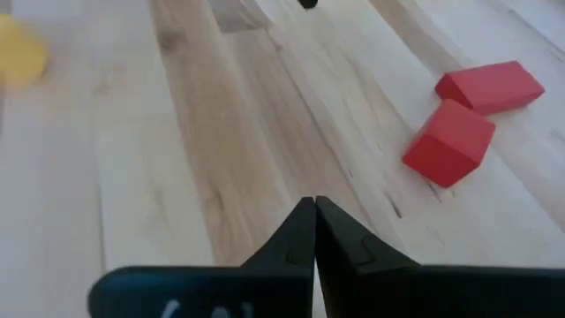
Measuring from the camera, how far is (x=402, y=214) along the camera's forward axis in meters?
0.149

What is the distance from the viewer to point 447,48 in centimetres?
22.1

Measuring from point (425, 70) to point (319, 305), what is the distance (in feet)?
0.572

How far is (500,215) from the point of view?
0.153 m

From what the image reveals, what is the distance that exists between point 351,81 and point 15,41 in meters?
0.200

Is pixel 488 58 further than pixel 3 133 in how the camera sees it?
Yes

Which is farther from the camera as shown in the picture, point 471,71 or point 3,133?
point 471,71

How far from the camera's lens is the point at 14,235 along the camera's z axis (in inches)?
5.09

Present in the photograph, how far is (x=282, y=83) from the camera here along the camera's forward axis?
189 mm

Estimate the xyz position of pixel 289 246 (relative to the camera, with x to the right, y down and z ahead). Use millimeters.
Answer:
(1, 20, 68)

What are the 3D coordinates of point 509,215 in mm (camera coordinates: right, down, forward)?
(120, 29, 154)

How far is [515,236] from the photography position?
0.485ft

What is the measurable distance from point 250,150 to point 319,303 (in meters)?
0.084

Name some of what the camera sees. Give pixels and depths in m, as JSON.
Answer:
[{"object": "red cube", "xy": [450, 141], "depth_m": 0.139}, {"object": "red bar", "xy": [490, 87], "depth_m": 0.180}]

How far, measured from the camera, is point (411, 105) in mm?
188

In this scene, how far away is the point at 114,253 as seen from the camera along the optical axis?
0.129 metres

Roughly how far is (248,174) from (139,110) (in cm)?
7.7

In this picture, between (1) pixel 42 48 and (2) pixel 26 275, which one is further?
(1) pixel 42 48
